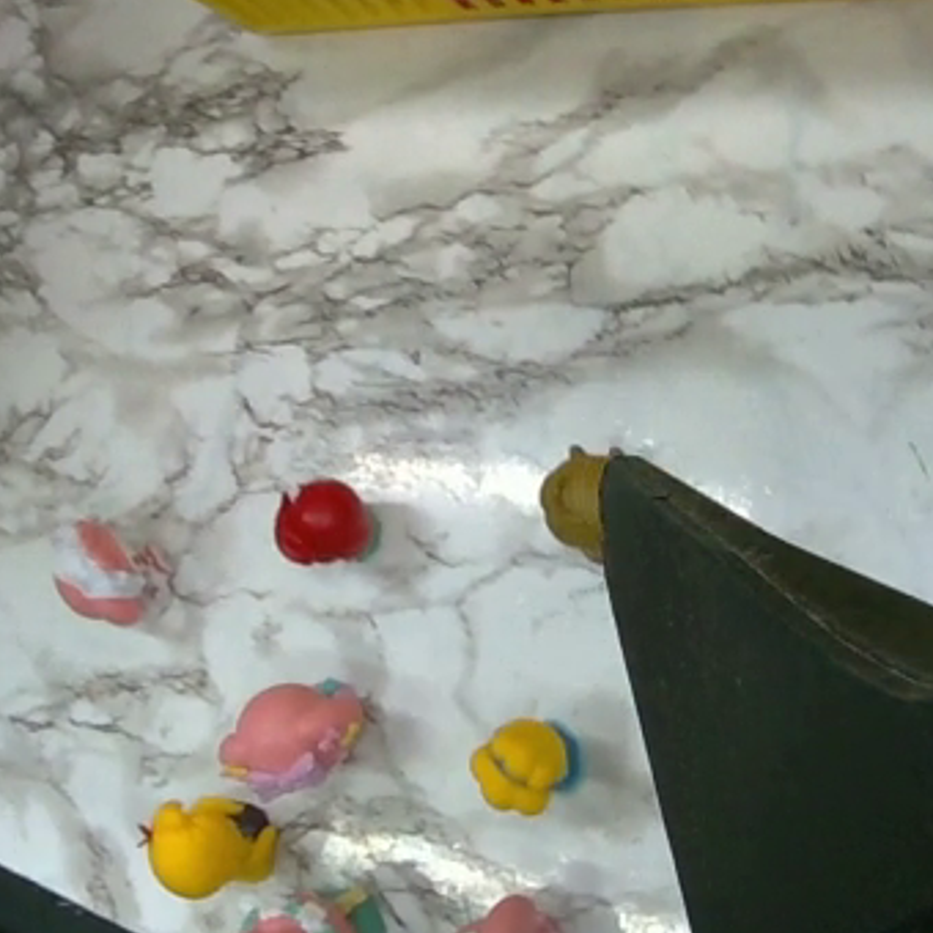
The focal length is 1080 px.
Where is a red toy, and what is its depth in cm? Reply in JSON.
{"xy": [327, 525], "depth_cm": 43.1}
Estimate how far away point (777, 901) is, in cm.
9.0
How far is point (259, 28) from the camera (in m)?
0.57
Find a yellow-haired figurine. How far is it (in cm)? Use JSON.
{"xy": [204, 846], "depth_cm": 41.9}
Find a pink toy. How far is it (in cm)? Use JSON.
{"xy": [297, 731], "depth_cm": 40.6}
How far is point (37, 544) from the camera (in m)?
0.57
